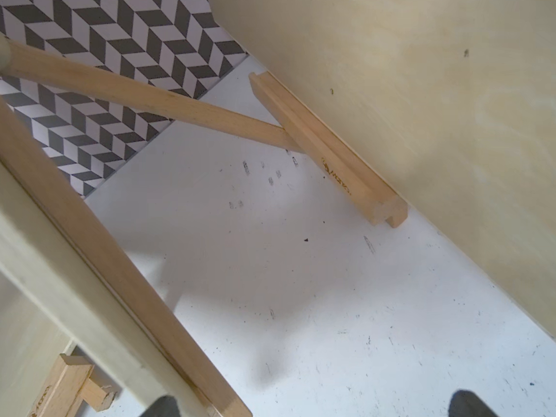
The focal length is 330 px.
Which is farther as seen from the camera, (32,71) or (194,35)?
(194,35)

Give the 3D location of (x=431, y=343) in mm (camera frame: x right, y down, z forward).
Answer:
(98, 81, 203)

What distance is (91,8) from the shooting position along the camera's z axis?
1.250 feet

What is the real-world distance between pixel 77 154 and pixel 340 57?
0.433m

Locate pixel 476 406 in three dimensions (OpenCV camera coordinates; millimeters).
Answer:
(49, 46, 78)

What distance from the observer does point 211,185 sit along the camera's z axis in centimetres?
36.4

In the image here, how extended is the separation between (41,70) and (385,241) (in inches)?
8.98

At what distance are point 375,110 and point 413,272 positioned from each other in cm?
11.1

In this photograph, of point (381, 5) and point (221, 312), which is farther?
point (221, 312)

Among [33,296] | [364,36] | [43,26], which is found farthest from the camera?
[43,26]

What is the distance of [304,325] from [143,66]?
37.8 cm

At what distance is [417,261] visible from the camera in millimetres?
227

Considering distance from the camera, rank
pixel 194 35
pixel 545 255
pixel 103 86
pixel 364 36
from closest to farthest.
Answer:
pixel 545 255 → pixel 364 36 → pixel 103 86 → pixel 194 35

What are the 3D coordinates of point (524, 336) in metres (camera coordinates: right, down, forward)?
(0.141, 0.068, 0.181)

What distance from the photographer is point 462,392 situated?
0.082m

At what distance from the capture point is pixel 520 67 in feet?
0.326

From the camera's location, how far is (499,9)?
9.7 centimetres

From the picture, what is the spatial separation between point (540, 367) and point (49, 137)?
1.823 feet

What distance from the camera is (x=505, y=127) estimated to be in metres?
0.114

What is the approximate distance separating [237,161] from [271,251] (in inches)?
4.51

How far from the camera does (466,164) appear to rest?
0.452 ft

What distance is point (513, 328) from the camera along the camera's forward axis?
0.609 ft

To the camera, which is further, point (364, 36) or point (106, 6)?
point (106, 6)
